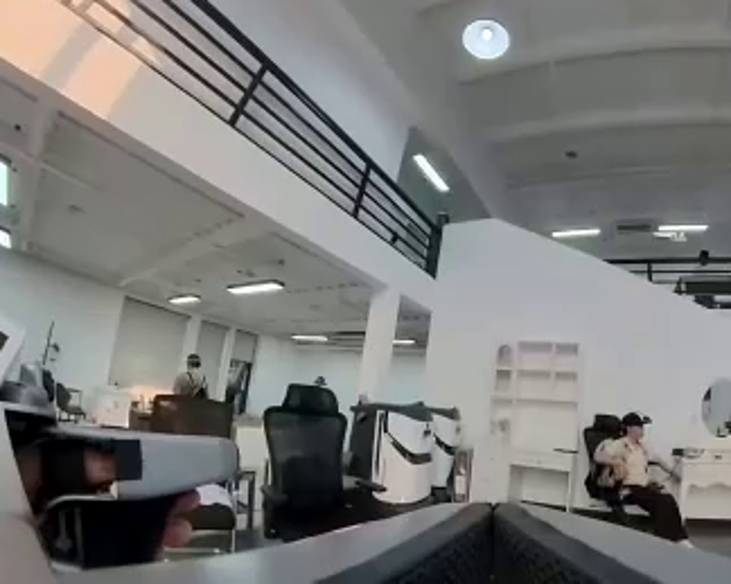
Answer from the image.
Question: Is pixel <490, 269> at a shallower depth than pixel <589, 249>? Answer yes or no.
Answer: yes

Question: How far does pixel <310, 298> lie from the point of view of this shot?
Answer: about 5.54 m

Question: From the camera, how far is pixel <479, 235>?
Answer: about 4.35 m

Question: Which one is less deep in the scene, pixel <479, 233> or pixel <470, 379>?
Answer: pixel <470, 379>

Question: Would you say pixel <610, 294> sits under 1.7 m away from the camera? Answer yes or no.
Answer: no

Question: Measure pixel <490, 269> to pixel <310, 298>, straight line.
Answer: about 2.82 m

